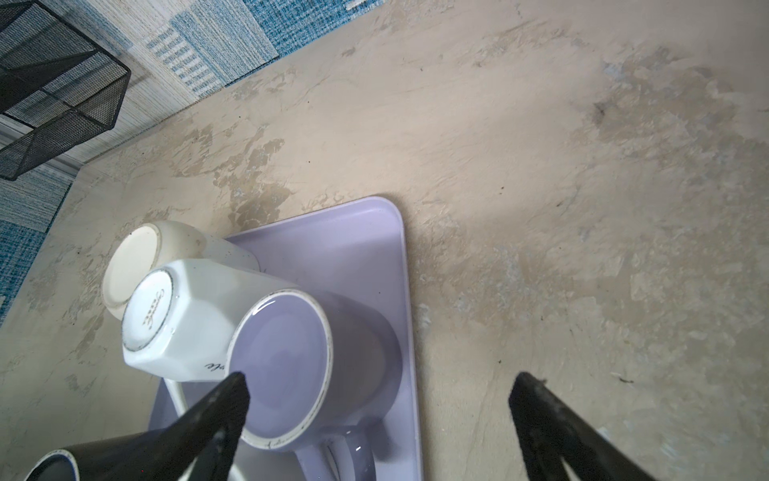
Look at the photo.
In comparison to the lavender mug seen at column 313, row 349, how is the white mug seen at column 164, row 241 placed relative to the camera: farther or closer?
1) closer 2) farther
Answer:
2) farther
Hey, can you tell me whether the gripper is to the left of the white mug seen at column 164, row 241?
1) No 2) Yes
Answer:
1) No
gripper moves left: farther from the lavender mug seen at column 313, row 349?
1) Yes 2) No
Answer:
2) No
